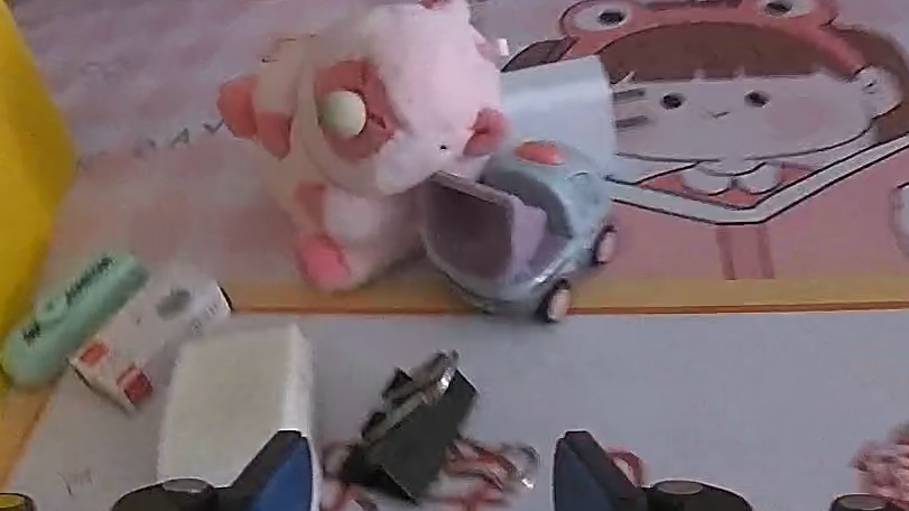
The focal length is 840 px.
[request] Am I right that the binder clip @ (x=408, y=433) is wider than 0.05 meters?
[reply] No.
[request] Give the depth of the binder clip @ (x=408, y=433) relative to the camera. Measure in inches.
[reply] Approximately 9.2 inches.
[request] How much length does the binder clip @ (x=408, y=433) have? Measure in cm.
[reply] Approximately 4.5 centimeters.
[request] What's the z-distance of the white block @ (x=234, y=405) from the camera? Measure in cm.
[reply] Approximately 23.3 centimeters.
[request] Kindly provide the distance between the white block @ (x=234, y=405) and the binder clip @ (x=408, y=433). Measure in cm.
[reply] Approximately 5.0 centimeters.
